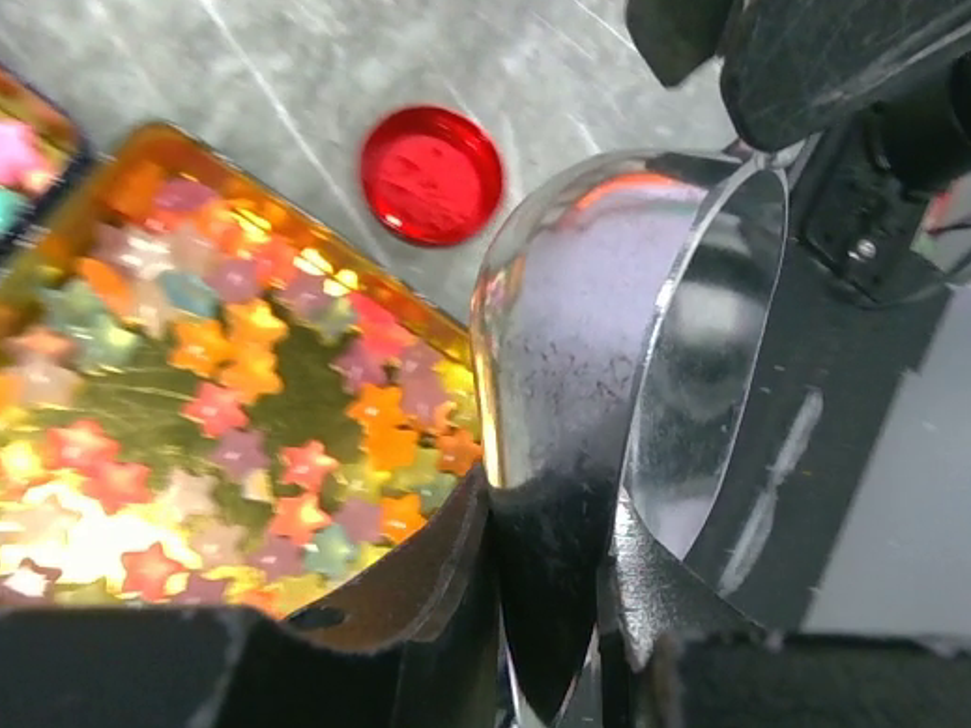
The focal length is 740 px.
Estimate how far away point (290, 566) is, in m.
0.283
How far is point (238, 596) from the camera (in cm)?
27.6
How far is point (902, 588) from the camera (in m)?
0.411
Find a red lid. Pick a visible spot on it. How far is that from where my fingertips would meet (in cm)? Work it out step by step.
Where the fingertips would meet: at (553, 486), depth ≈ 14.9 cm
Red lid: at (429, 161), depth ≈ 33.4 cm
Forward = object depth - fingertip depth = 33.4 - 14.9 = 18.5 cm
Right of the fingertips ≈ -6.4 cm
Down from the fingertips ≈ -12.7 cm
Distance = √(forward² + right² + down²) = √(18.5² + (-6.4)² + (-12.7)²) = 23.3 cm
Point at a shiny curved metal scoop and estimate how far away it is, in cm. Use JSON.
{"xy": [629, 281], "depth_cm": 9.2}
